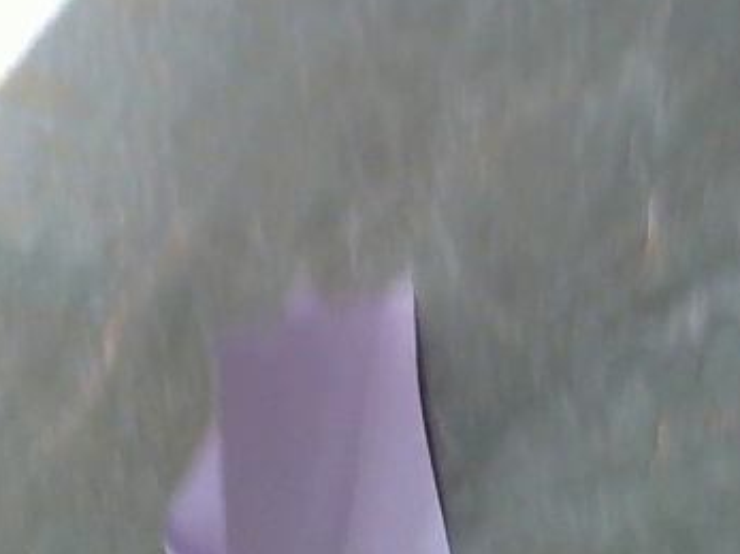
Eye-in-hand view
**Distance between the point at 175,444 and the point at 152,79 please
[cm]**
about 20.4 cm

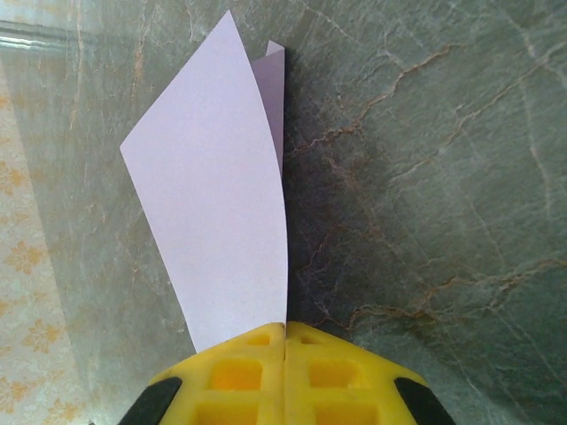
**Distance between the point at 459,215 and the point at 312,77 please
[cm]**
about 5.8 cm

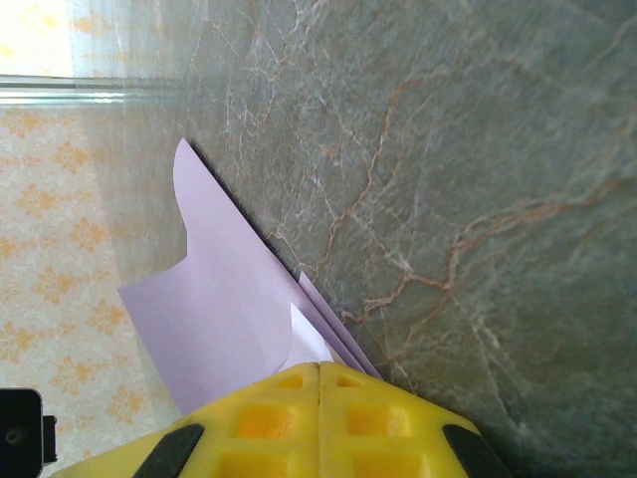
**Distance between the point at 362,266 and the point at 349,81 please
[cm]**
about 3.7 cm

